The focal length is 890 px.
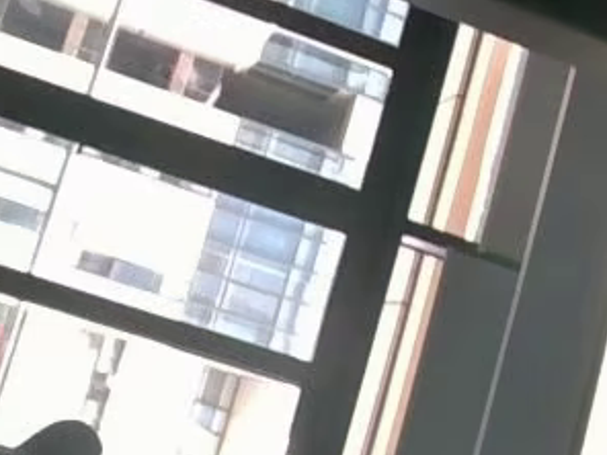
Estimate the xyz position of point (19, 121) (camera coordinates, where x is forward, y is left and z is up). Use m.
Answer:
(2.711, 0.895, 0.333)

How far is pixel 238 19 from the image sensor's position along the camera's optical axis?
289.7 cm

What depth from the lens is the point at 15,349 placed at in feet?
8.532

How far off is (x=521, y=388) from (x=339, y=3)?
134.8 cm

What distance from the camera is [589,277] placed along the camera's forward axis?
8.962 ft

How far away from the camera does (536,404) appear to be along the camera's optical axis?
2.634 meters

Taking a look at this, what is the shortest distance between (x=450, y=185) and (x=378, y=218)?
275mm

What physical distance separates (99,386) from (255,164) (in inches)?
33.27

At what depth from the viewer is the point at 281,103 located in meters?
2.876

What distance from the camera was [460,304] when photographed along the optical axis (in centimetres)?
281.6

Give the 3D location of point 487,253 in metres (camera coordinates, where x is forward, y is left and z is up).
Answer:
(2.833, -0.560, -0.083)

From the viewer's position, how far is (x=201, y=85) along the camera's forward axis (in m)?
2.843

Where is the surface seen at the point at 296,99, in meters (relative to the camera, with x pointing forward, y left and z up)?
(2.885, 0.032, 0.410)

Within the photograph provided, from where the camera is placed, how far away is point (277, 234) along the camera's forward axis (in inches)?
109.71

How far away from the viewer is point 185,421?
2.642 meters

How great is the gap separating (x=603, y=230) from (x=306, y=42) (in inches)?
42.89

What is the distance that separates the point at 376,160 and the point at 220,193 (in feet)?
1.672

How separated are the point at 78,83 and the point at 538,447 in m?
1.780
